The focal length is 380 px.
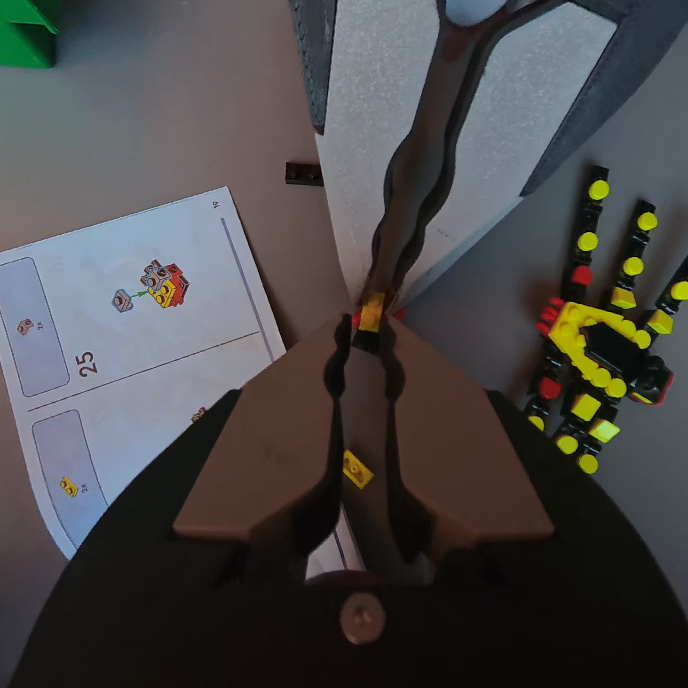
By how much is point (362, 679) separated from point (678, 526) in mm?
207

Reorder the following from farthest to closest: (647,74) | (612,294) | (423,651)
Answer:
(612,294) → (647,74) → (423,651)

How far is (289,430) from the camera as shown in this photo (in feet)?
0.276

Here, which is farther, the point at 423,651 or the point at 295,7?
the point at 295,7

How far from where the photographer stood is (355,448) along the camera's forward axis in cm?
16.4

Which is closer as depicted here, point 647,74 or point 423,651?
point 423,651

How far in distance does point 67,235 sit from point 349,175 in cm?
12.4

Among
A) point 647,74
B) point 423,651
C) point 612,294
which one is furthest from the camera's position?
point 612,294

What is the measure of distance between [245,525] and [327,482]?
1.6cm

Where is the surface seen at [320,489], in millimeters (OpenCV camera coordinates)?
(-4, 27, 70)

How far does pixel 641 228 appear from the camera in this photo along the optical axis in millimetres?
171

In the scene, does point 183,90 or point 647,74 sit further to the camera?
point 183,90

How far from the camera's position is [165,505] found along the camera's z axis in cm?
6.9

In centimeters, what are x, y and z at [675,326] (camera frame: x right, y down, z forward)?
(16.2, -0.8, 17.5)

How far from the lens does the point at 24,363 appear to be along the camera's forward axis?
0.157 metres

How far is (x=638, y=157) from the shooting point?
180 mm

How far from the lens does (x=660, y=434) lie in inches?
6.76

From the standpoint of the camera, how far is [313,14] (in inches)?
3.63

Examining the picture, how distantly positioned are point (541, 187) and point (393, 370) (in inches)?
5.34

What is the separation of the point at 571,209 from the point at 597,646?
183mm

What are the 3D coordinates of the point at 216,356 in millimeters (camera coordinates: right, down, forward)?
(-52, 6, 159)

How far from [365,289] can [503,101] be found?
71 mm

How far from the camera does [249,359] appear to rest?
16.0cm
